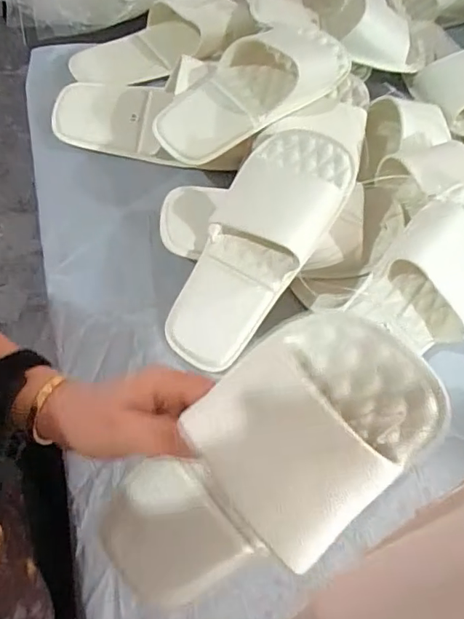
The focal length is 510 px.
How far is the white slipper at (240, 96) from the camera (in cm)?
54.3
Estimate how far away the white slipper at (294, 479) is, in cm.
28.5
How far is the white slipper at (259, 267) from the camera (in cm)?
46.7
